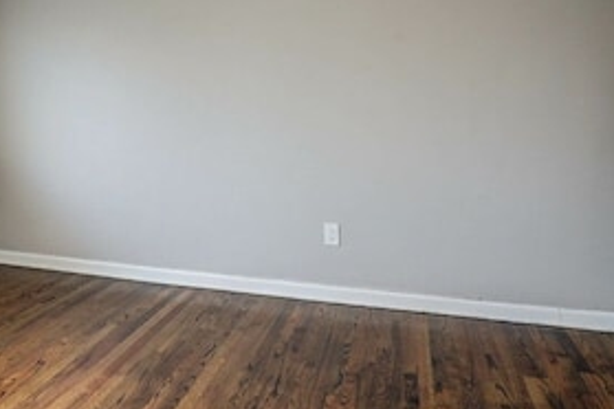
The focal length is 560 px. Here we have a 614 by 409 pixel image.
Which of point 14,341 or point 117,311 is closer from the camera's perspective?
point 14,341

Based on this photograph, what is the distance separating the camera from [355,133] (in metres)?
3.34

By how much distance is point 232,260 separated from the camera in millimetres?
3607

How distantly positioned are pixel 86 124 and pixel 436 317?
2.43 meters

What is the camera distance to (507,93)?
3.19 m

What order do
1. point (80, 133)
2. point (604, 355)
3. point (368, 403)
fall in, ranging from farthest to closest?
point (80, 133) → point (604, 355) → point (368, 403)

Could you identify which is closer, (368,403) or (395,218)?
(368,403)

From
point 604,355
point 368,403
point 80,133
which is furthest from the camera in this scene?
point 80,133

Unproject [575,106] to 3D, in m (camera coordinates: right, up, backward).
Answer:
(1.33, 0.54, -3.16)

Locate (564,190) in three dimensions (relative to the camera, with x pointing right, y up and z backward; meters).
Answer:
(1.27, 0.12, -3.25)

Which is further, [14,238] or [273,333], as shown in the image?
[14,238]

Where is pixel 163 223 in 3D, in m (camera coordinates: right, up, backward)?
(-0.95, -0.11, -3.63)

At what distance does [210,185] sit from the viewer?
11.6 ft

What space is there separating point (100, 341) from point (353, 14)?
7.33 ft

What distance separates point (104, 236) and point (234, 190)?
3.23 feet

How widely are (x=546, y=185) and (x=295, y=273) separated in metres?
1.43

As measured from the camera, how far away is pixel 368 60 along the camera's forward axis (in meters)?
3.25

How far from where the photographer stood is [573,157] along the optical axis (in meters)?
3.21

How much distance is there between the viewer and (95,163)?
11.9 ft

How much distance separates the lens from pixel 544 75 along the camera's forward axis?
10.3 ft

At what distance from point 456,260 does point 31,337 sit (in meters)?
2.29

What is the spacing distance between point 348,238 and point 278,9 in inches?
55.6

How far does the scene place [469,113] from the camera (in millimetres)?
3239
